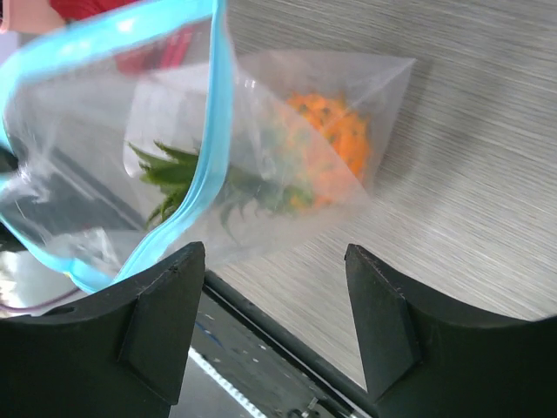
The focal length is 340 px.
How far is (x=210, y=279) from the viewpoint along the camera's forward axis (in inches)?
18.76

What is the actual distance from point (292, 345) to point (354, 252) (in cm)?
32.9

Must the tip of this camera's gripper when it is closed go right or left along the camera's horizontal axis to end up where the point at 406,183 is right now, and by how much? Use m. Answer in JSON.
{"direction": "right", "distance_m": 0.116}

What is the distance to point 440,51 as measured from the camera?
0.879 feet

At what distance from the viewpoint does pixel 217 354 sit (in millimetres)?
498

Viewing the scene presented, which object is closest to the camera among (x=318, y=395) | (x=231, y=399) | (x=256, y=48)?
(x=256, y=48)

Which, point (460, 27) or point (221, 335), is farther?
point (221, 335)

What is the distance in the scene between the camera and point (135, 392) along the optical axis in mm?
80

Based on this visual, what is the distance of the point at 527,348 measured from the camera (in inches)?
1.76

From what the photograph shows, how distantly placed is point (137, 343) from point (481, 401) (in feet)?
0.23

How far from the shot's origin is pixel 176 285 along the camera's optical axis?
0.357ft

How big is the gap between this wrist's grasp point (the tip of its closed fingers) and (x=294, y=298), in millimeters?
267

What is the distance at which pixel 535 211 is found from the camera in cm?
25.8

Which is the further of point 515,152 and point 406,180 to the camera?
point 406,180

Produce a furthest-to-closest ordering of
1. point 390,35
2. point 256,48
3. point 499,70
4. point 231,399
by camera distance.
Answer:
point 231,399 > point 256,48 > point 390,35 > point 499,70

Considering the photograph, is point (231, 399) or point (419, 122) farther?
point (231, 399)

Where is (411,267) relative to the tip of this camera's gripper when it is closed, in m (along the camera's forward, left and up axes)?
(0.169, -0.126, -0.037)

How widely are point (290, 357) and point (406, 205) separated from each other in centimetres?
24.7

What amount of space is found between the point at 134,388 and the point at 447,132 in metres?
0.28

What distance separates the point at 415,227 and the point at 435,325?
0.861 ft

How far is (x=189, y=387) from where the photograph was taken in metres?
0.55

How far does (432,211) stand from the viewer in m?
0.30

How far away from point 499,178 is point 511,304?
0.11 metres

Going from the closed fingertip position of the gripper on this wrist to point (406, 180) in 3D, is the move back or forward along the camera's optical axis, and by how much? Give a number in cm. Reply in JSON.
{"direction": "forward", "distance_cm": 15.4}

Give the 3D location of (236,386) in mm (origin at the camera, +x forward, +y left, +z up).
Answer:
(490, 63, -257)

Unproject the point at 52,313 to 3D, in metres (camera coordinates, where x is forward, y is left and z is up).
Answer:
(0.071, 0.048, -0.022)

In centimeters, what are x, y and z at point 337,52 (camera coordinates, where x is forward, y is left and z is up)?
(31.1, -5.3, 14.3)
